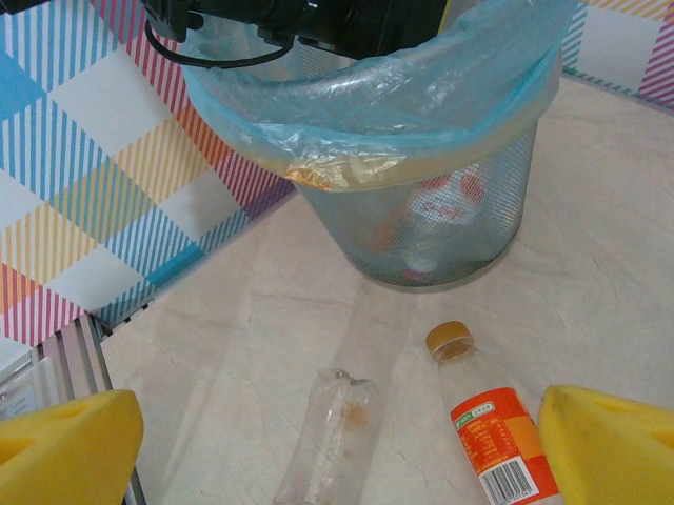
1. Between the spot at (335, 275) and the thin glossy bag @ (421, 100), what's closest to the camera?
Going with the thin glossy bag @ (421, 100).
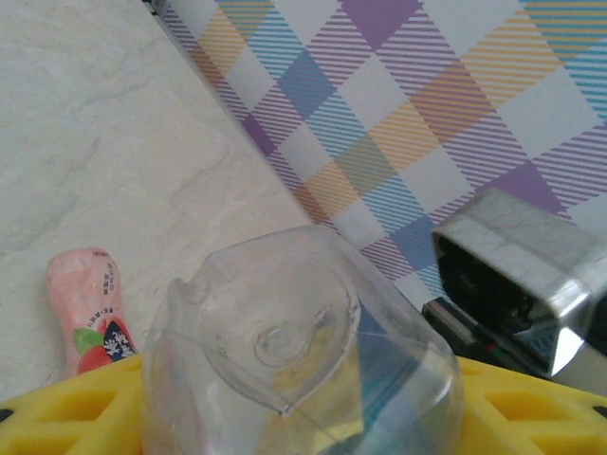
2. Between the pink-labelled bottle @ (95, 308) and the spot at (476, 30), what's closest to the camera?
Going with the pink-labelled bottle @ (95, 308).
